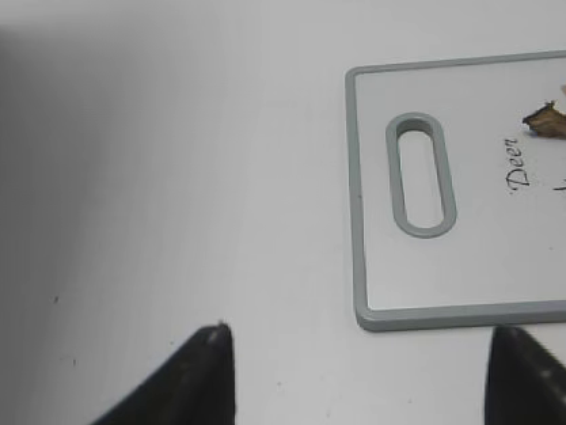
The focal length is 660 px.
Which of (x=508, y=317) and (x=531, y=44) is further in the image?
(x=531, y=44)

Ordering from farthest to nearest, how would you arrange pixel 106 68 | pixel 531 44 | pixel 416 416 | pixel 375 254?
pixel 106 68 > pixel 531 44 > pixel 375 254 > pixel 416 416

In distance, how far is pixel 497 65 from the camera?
492 mm

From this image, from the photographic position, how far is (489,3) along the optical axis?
0.543 m

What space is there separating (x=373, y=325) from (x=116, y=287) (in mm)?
160

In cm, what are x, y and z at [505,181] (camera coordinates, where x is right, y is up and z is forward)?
(14.4, 2.0, 42.0)

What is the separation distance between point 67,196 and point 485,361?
29.7cm

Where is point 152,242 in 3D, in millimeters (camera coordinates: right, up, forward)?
(-82, -19, 435)

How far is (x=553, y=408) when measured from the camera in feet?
0.282

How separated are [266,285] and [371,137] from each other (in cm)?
13.5

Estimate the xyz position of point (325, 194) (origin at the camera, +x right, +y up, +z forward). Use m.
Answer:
(0.028, 0.012, 0.439)

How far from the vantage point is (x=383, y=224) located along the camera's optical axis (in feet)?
1.356

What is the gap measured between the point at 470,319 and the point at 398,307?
40mm

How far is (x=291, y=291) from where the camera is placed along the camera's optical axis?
1.301ft

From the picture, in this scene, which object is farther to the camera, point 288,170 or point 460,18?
point 460,18

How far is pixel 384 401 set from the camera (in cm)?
34.6

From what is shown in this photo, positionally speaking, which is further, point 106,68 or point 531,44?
point 106,68

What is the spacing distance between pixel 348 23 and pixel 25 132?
0.266 metres

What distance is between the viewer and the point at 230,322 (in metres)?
0.390

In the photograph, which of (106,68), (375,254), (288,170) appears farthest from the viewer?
(106,68)

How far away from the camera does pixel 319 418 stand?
0.346 metres

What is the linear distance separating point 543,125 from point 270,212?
19.1 centimetres

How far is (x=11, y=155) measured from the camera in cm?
50.8
